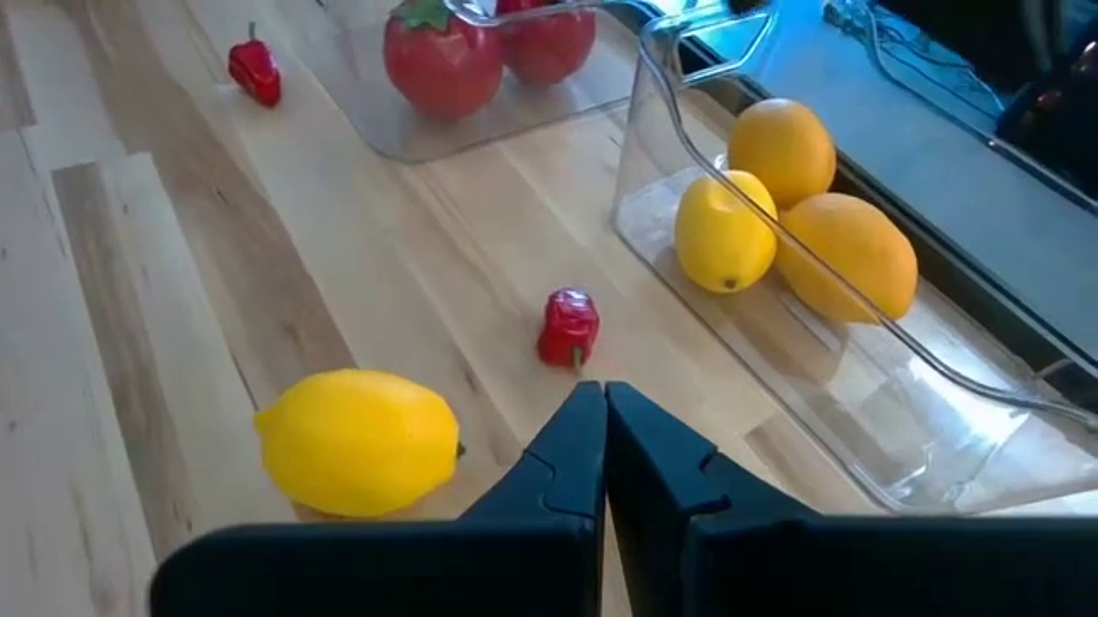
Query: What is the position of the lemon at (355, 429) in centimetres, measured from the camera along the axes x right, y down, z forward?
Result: (-6.8, 4.0, 18.6)
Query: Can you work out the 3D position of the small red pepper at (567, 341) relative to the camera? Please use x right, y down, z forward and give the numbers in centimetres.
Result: (0.4, 1.4, 25.3)
